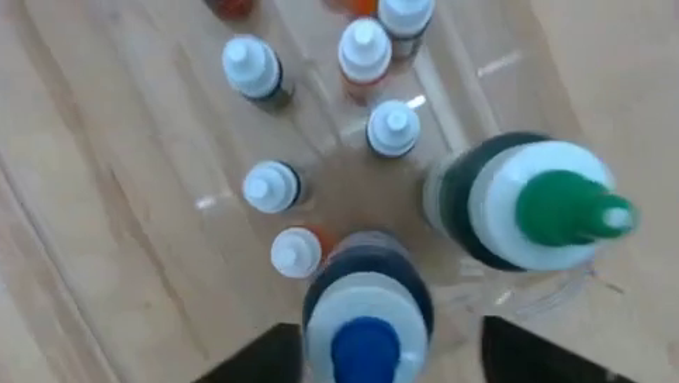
Question: With a dark bar growing down from the image's top, would the round cap seen at (364, 48) stay uncovered longer than the blue cap seen at (364, 344)?
1) yes 2) no
Answer: 2) no

Question: If this photo were flipped upside down, would the round cap seen at (364, 48) appear below the blue cap seen at (364, 344)?
1) yes 2) no
Answer: 1) yes

Question: A robot reported the round cap seen at (364, 48) as the more distant object compared with the blue cap seen at (364, 344). Was that report accurate?
1) no 2) yes
Answer: 2) yes

